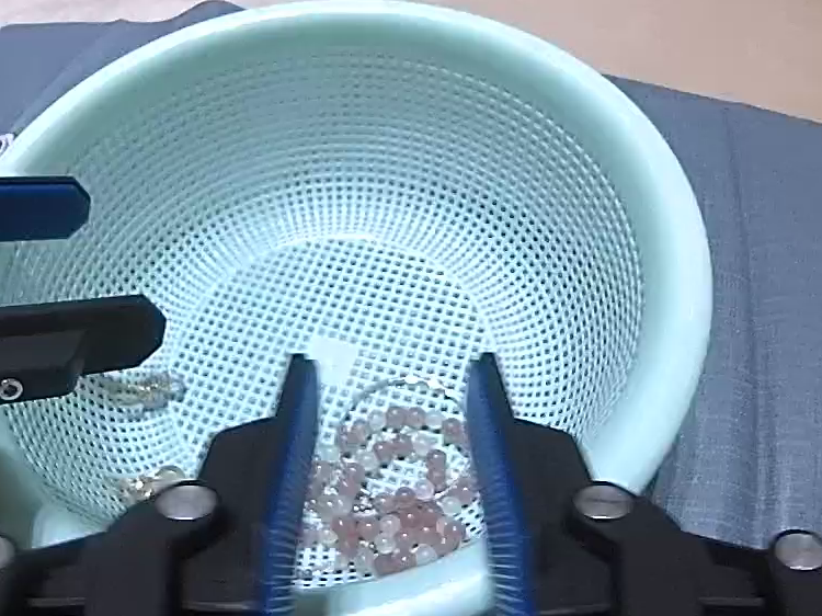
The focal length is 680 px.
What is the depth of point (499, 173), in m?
0.232
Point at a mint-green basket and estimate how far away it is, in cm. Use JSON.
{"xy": [391, 193], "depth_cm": 26.1}
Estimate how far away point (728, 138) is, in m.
0.295
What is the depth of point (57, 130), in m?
0.205
